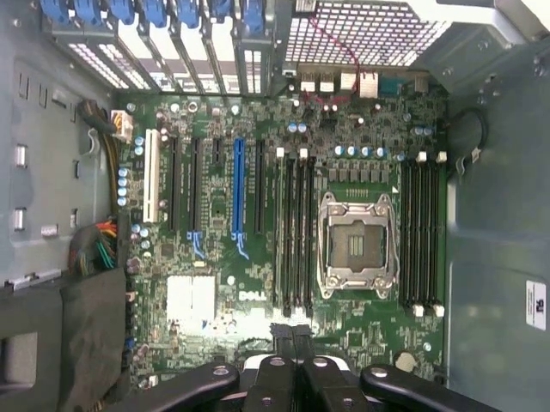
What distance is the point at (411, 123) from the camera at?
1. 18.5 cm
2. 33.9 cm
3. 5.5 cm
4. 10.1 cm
2
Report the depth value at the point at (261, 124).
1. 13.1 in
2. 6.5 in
1
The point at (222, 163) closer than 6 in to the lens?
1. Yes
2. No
2
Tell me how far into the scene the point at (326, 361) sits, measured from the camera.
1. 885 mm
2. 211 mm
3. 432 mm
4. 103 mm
4
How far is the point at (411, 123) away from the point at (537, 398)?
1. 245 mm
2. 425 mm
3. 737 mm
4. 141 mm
1
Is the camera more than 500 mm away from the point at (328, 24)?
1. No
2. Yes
1
